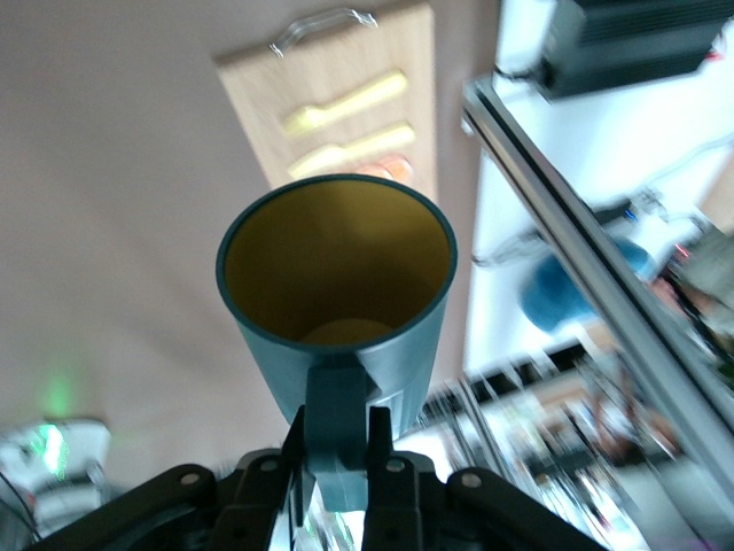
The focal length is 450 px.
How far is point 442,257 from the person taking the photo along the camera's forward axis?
163 millimetres

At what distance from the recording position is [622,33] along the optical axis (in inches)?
21.11

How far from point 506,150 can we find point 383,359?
46.6 centimetres

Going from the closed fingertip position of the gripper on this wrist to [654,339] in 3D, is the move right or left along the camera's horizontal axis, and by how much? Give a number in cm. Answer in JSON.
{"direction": "right", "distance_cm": 26.0}

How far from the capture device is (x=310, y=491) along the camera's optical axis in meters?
0.141

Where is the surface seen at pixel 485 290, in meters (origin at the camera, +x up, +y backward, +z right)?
(-0.026, -1.103, 0.285)

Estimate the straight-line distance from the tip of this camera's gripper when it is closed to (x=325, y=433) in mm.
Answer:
45

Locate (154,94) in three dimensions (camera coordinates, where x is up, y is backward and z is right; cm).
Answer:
(19.9, -47.3, -23.2)

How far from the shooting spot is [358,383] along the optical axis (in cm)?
13.0

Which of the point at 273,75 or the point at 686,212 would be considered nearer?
the point at 273,75

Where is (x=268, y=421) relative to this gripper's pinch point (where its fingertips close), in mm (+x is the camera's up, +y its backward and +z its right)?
(-374, -1206, -304)

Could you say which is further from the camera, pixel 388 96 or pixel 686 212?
pixel 686 212

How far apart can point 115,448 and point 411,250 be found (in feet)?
4.211

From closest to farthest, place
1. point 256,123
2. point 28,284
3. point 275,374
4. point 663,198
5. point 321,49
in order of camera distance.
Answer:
point 275,374 → point 321,49 → point 256,123 → point 28,284 → point 663,198

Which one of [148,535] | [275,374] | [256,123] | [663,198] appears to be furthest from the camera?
[663,198]

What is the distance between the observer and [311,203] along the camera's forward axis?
18.1 cm

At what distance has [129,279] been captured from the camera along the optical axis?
685 mm

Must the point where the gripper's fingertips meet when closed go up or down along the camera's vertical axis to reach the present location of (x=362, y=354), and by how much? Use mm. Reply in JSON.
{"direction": "up", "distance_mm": 41}

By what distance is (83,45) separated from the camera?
0.417m

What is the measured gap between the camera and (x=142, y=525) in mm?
95

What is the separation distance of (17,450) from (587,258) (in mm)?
1138

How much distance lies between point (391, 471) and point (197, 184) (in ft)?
1.810

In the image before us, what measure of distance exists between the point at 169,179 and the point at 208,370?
0.548 metres

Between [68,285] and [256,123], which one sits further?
[68,285]

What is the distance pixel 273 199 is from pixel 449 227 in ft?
0.222

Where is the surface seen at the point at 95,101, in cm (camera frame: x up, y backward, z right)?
(18.7, -46.0, -28.7)

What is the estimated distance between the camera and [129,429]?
3.622 ft
